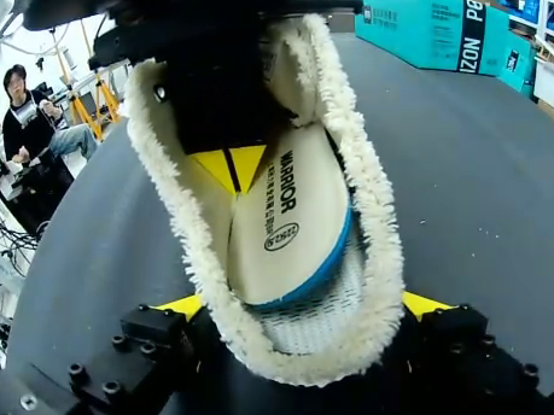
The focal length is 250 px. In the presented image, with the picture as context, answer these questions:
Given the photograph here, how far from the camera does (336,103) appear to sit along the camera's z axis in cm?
8.1

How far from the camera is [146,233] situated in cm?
15.6

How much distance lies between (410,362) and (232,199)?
0.11 metres

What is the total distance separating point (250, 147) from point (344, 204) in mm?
59

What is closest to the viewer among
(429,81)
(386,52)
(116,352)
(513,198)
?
(116,352)

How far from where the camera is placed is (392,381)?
7.5 centimetres

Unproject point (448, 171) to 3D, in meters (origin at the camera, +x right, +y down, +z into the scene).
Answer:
(0.125, -0.025, 0.154)

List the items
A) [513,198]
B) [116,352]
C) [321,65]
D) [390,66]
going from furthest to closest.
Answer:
1. [390,66]
2. [513,198]
3. [321,65]
4. [116,352]

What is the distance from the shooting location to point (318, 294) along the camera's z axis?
0.08m

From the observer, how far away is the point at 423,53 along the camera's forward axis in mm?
307

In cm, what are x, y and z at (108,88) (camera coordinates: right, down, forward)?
(-194.6, -129.4, 216.4)

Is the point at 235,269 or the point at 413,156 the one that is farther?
the point at 413,156

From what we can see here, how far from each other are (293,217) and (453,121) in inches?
8.64

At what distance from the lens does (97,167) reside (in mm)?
237

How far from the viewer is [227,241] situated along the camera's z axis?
0.12 meters

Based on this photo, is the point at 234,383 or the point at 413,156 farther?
the point at 413,156

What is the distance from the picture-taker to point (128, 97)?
0.09m

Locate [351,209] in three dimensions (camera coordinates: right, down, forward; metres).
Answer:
(0.025, 0.001, 0.082)

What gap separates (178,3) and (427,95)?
290 mm

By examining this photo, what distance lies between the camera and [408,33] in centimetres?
30.9

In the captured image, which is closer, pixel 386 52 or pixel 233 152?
pixel 233 152

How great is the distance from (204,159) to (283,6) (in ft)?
0.27

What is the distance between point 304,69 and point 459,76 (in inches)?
15.45
